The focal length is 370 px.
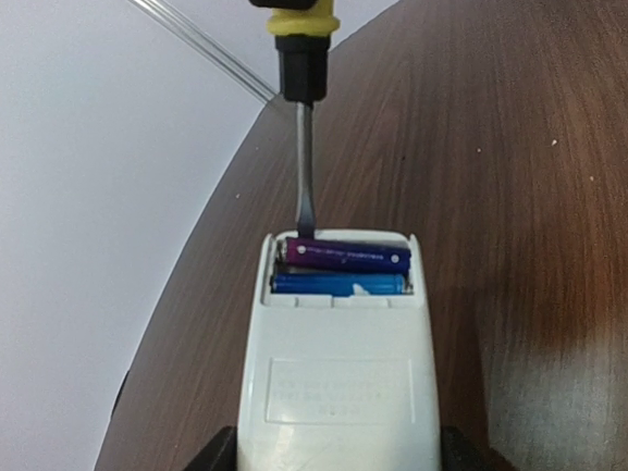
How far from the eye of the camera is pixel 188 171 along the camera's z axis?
63.6 centimetres

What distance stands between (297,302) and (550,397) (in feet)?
0.273

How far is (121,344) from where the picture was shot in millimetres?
492

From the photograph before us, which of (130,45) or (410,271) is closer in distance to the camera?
(410,271)

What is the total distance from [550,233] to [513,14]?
8.10 inches

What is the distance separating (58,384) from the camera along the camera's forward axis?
419mm

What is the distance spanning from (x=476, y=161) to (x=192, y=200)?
0.544m

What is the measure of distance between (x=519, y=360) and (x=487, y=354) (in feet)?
0.043

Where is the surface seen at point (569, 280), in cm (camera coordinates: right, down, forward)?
(8.5, 1.4, 10.1)

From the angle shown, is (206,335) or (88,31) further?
(88,31)

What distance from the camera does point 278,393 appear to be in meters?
0.089

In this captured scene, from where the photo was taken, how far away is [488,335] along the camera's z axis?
0.115 m

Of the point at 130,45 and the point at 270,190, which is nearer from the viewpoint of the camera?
the point at 270,190

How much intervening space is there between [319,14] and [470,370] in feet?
0.390

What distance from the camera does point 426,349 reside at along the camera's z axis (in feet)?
0.309

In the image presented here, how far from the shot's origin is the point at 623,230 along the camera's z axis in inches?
3.64

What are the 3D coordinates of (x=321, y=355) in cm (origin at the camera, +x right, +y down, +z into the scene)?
(0.2, 3.2, 9.5)

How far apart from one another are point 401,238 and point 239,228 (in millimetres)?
289

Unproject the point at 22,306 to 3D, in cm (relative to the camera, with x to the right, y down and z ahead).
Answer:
(-43.5, 9.6, 41.9)

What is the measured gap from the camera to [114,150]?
0.563 m

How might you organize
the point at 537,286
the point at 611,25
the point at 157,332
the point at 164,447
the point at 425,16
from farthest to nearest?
the point at 157,332
the point at 425,16
the point at 164,447
the point at 611,25
the point at 537,286

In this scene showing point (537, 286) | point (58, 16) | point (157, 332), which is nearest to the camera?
point (537, 286)

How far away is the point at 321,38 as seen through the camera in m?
0.082
